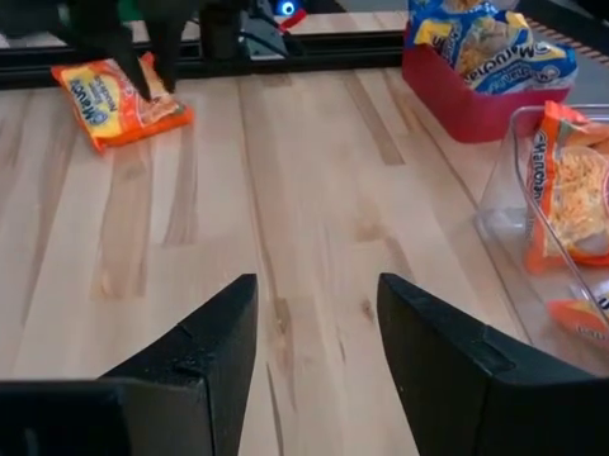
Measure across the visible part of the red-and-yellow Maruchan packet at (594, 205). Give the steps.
Actual size ~ 11.5 cm
Opposite edges: (591, 263), (599, 123)
Size in pixels = sqrt((599 - 591)**2 + (263 - 123)**2) = 140 px
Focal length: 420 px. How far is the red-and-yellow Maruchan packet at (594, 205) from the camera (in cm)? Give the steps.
Depth = focal length * actual size / size in pixels = 420 * 11.5 / 140 = 34.5 cm
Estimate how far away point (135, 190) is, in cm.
40.1
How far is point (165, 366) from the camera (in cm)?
6.2
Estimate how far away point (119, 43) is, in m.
0.292
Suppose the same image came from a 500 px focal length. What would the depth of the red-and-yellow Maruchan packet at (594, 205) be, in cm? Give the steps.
Depth = focal length * actual size / size in pixels = 500 * 11.5 / 140 = 41.1 cm
